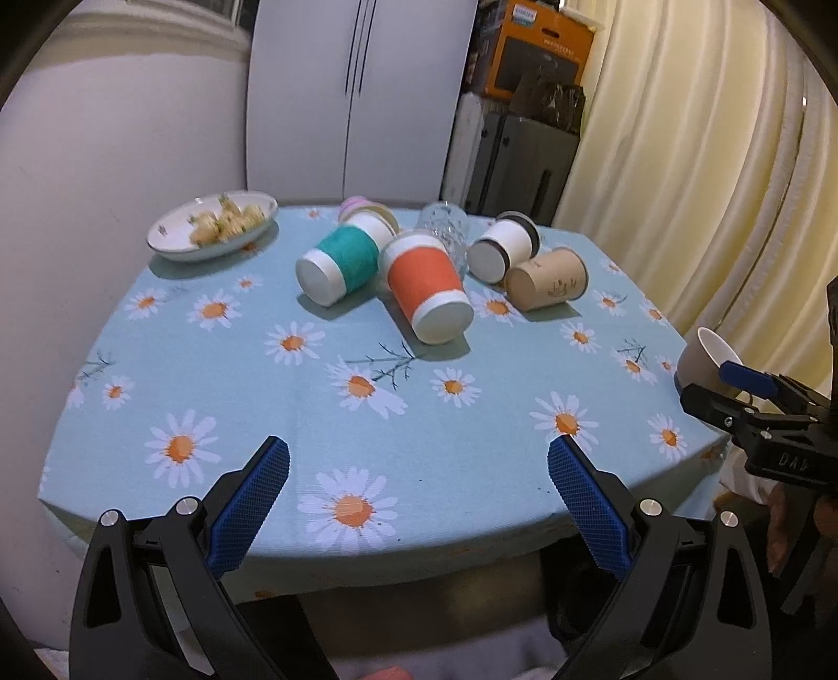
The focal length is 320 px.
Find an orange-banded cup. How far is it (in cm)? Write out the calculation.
Pixel: (430, 291)
Opposite edges: (396, 301), (456, 272)
Apparent size = √((456 − 396)² + (301 − 272)²) = 67 px
Physical size ≈ 5.9 cm
Distance = focal length × physical size / apparent size = 320 × 5.9 / 67 = 28.2 cm
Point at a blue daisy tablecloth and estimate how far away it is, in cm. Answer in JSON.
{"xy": [315, 408], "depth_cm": 22.6}
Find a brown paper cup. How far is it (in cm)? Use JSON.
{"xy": [548, 280], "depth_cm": 32.8}
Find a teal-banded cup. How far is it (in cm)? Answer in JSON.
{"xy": [341, 264], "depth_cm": 28.1}
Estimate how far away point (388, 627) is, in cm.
40.2
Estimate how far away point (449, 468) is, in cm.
20.9
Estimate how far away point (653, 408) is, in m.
0.278
